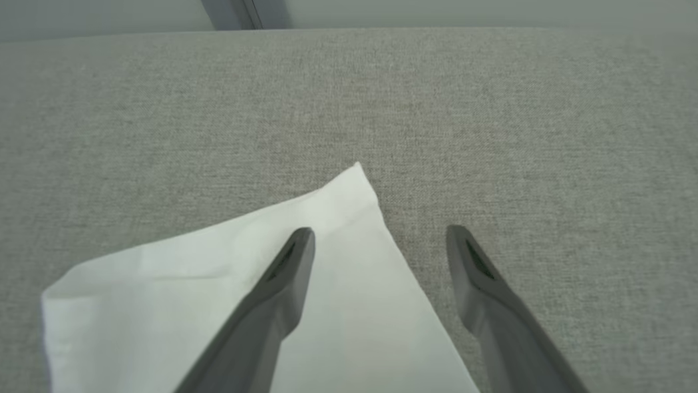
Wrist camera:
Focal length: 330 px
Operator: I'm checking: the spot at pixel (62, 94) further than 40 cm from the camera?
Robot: no
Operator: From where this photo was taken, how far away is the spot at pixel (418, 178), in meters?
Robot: 0.147 m
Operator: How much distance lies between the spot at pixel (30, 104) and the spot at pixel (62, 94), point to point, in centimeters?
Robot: 1.7 cm
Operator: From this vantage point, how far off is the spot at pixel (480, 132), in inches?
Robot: 6.3 in
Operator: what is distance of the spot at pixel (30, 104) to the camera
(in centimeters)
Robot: 17.8 cm
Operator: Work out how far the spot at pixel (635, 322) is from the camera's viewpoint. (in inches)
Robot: 5.1 in
